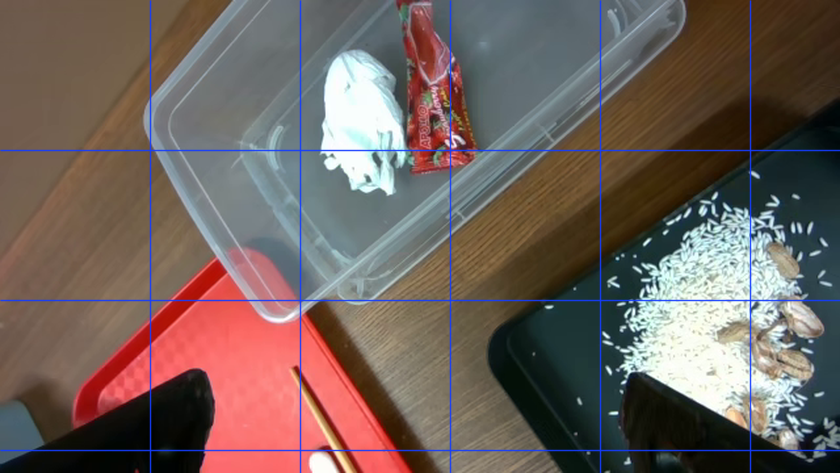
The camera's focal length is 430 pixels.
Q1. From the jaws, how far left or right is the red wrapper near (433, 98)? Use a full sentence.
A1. The sideways correction needed to align the end effector with the red wrapper near (433, 98) is 0.011 m right.

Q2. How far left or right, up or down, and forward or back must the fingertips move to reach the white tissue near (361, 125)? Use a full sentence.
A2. Along the gripper's own axes, the white tissue near (361, 125) is offset from the fingertips by 0.043 m left, 0.013 m up and 0.254 m forward.

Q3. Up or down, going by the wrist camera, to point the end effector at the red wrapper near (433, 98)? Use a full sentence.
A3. For pointing at the red wrapper near (433, 98), the required shift in the wrist image is up.

